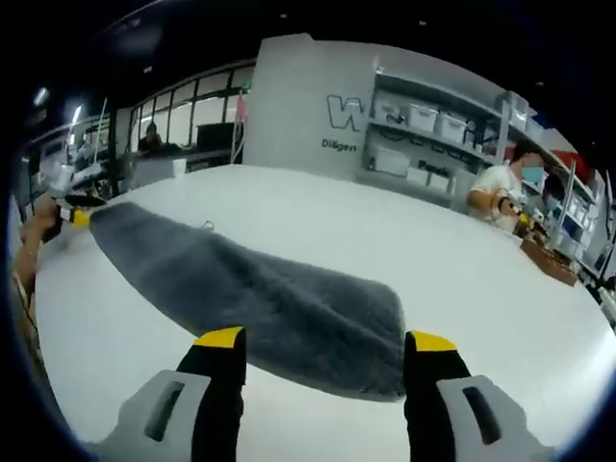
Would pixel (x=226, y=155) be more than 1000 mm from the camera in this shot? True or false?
true
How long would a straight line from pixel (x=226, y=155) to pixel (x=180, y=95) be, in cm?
Just about 293.9 cm.
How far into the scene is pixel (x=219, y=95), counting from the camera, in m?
Roughly 2.928 m from the viewpoint.
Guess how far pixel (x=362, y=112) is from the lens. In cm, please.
Roughly 221.2 cm from the viewpoint.
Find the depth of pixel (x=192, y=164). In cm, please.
Around 197.5 cm.
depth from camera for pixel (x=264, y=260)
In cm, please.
28.9 cm.
